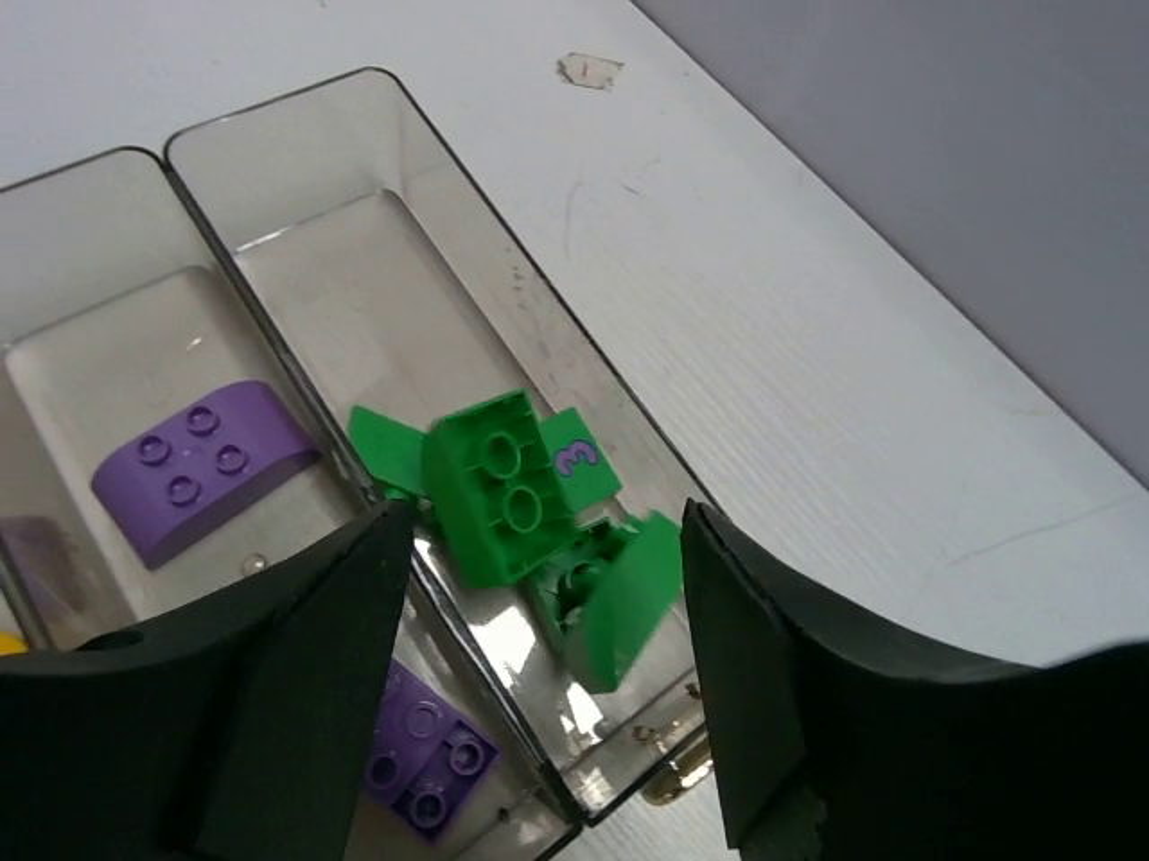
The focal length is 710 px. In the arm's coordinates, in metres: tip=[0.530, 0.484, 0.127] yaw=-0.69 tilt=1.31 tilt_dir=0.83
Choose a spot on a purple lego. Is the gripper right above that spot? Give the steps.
Purple lego: at (212, 458)
Where the gripper would land: (517, 578)
Offset right in the image ≈ -0.094 m
Offset up in the image ≈ 0.035 m
Image right, in the arm's axes = (cos(yaw), sin(yaw)) = (cos(-0.69), sin(-0.69)) = (0.771, -0.637)
Image up, in the arm's axes = (-sin(yaw), cos(yaw)) = (0.637, 0.771)
Move = offset right * image right + offset up * image up = -0.094 * (0.771, -0.637) + 0.035 * (0.637, 0.771) = (-0.050, 0.087) m
New position = tip + move = (0.530, 0.484) + (-0.050, 0.087) = (0.480, 0.571) m
Distance to move = sqrt((-0.050)^2 + 0.087^2) = 0.100 m
Lined up (within 0.02 m)? 0.100 >= 0.02, so no
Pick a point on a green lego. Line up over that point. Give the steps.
Green lego: at (489, 476)
Where the gripper would land: (517, 578)
Offset right in the image ≈ -0.011 m
Offset up in the image ≈ 0.027 m
Image right, in the arm's axes = (cos(yaw), sin(yaw)) = (cos(-0.69), sin(-0.69)) = (0.771, -0.637)
Image up, in the arm's axes = (-sin(yaw), cos(yaw)) = (0.637, 0.771)
Move = offset right * image right + offset up * image up = -0.011 * (0.771, -0.637) + 0.027 * (0.637, 0.771) = (0.009, 0.028) m
New position = tip + move = (0.530, 0.484) + (0.009, 0.028) = (0.539, 0.512) m
Distance to move = sqrt(0.009^2 + 0.028^2) = 0.029 m
Lined up already (within 0.02 m)? 0.029 >= 0.02, so no
